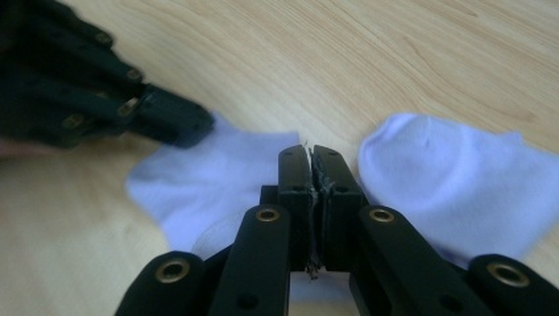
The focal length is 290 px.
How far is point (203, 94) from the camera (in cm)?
19.7
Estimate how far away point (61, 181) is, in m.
0.172
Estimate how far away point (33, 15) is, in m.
0.128
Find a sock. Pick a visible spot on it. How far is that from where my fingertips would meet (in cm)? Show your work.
Where the fingertips would meet: pixel (301, 179), depth ≈ 11.2 cm
Sock: pixel (194, 184), depth ≈ 16.3 cm
Forward = object depth − fingertip depth = 16.3 − 11.2 = 5.1 cm
Right of the fingertips ≈ -5.7 cm
Down from the fingertips ≈ 0.7 cm
Straight-line distance = √(forward² + right² + down²) = √(5.1² + (-5.7)² + 0.7²) = 7.7 cm
